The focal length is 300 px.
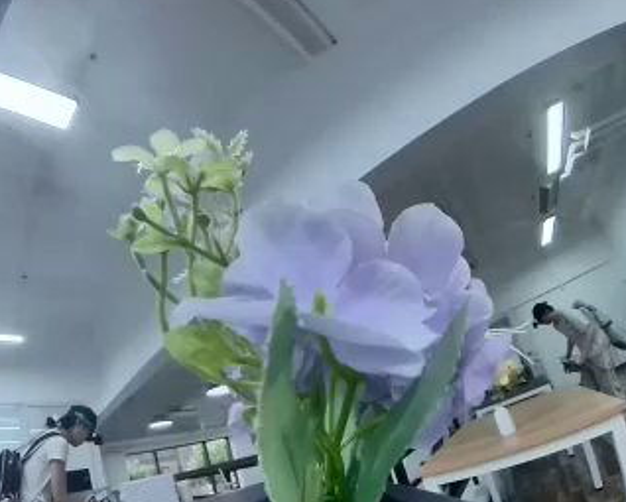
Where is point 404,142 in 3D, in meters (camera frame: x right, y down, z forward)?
(0.461, -0.573, 1.523)

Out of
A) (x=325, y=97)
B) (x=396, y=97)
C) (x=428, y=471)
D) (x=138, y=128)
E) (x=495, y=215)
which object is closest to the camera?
(x=428, y=471)

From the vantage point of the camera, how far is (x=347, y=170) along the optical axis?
1.718 m

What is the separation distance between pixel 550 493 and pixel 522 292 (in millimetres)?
5285

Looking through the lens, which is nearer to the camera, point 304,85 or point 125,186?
point 304,85

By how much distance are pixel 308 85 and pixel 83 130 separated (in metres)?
1.891

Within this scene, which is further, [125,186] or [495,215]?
[495,215]

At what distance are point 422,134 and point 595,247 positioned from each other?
20.503 feet

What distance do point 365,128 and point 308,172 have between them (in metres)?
0.435

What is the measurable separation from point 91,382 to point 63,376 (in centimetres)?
56.3

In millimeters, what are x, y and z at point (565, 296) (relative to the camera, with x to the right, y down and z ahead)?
(5291, 655, 5025)

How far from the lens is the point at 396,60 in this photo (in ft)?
5.738

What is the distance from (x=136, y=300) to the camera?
3386 mm

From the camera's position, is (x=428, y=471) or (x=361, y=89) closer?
(x=428, y=471)

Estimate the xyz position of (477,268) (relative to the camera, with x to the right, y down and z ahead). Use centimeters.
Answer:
(381.0, 27.3, 640.6)

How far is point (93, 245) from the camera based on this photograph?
3.144 meters

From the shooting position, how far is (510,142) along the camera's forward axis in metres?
3.507

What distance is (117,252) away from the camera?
10.817 ft

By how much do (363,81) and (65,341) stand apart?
5.225 meters

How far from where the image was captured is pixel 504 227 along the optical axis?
538.0cm

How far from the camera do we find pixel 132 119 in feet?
7.754

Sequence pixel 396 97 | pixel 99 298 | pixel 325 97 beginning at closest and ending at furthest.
pixel 396 97, pixel 325 97, pixel 99 298

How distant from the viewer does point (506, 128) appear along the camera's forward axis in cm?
329.1
